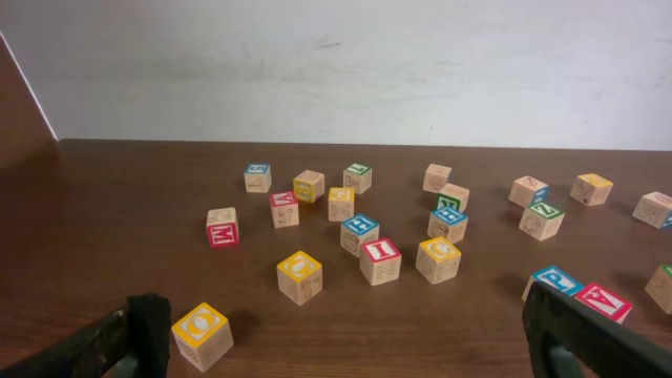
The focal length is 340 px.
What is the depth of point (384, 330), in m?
0.287
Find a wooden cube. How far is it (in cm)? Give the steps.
Pixel: (202, 331)
Endpoints: (182, 354), (223, 316)
Size in the image = √((223 − 182)² + (354 − 316)²) = 56 px
True size ≈ 4.0 cm
Distance = focal length × true size / size in the image = 340 × 4.0 / 56 = 24.3 cm
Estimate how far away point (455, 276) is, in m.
0.341
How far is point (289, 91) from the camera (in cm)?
59.1
